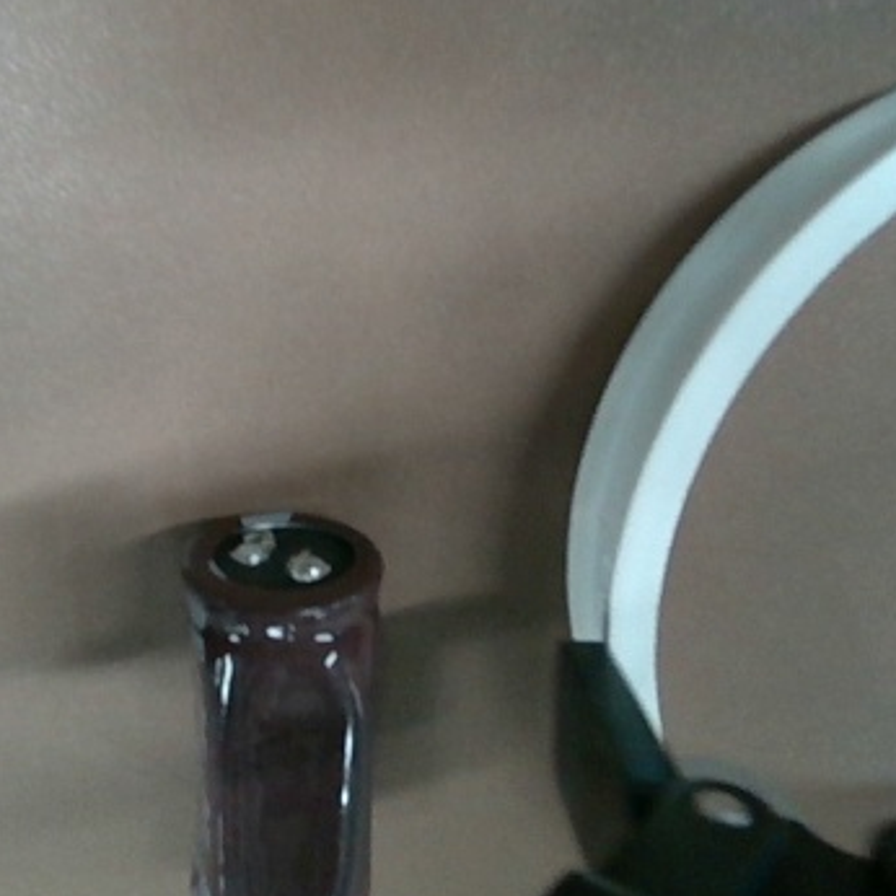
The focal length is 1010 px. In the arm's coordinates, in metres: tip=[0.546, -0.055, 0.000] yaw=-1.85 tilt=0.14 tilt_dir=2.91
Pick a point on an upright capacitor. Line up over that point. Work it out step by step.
Upright capacitor: pixel (283, 708)
Where the gripper would land: (266, 696)
Gap right in the image ≈ 0.004 m
Gap up in the image ≈ 0.012 m
Image right, in the arm's axes = (cos(yaw), sin(yaw)) = (cos(-1.85), sin(-1.85)) = (-0.276, -0.961)
Image up, in the arm's axes = (-sin(yaw), cos(yaw)) = (0.961, -0.276)
Move = gap right × image right + gap up × image up = 0.004 × (-0.276, -0.961) + 0.012 × (0.961, -0.276) = (0.010, -0.007) m
Target = tip + move = (0.546, -0.055) + (0.010, -0.007) = (0.556, -0.062) m
Distance to move = √(0.010² + (-0.007)²) = 0.012 m
Already lined up (within 0.02 m)? 0.012 < 0.02, so yes
